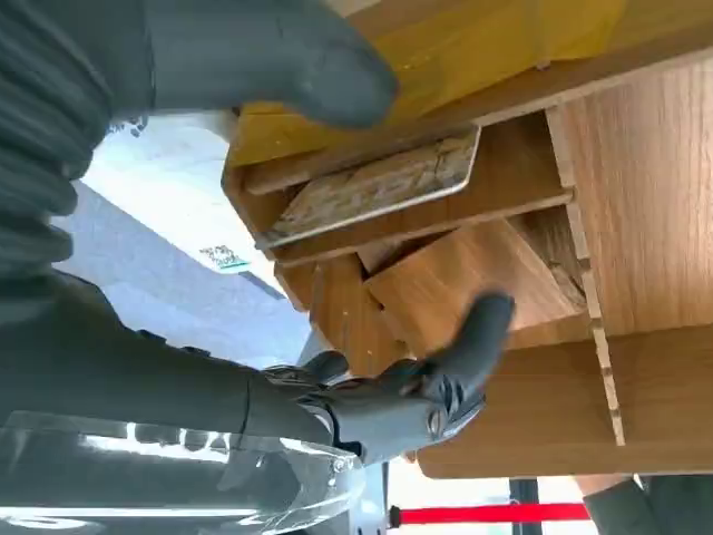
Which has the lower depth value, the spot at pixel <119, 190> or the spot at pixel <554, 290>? spot at pixel <554, 290>
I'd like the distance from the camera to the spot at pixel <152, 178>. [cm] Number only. 24.5
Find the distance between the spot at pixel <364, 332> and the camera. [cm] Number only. 25.4
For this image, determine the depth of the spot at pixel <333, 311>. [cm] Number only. 22.8
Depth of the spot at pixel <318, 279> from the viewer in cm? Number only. 21.9
